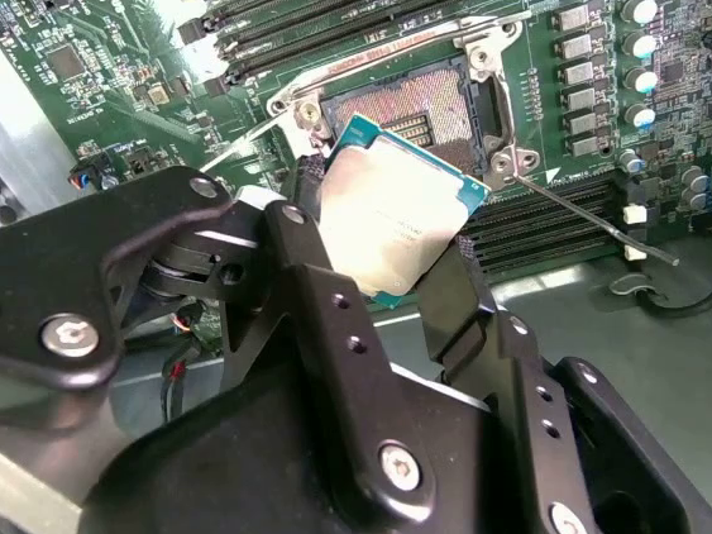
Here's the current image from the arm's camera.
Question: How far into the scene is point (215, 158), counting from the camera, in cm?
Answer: 21.7

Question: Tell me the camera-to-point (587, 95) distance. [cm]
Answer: 19.4

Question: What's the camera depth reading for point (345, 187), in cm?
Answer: 14.4

